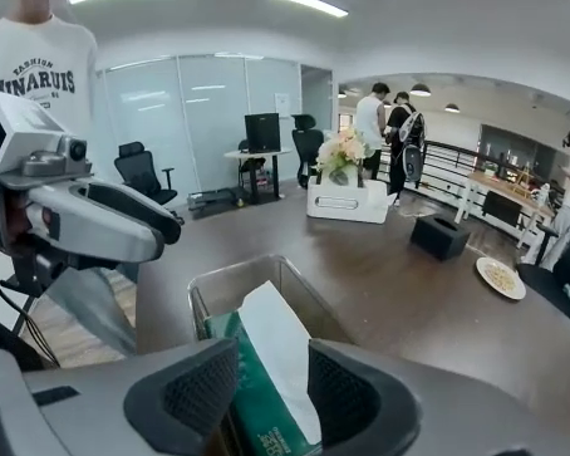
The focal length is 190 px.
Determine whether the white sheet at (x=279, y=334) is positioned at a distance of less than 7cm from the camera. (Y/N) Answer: N
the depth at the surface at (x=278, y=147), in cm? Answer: 238.0cm
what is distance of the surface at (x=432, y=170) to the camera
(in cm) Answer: 320.4cm
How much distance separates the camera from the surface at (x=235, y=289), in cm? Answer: 24.8cm
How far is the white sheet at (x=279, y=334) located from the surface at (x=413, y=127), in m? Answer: 2.820m
